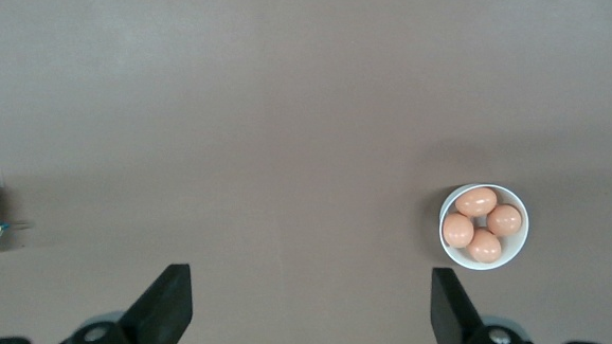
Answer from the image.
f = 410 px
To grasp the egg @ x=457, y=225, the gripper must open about 3.9 cm.
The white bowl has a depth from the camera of 54.6 cm.
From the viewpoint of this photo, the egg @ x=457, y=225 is 53.2 cm away.
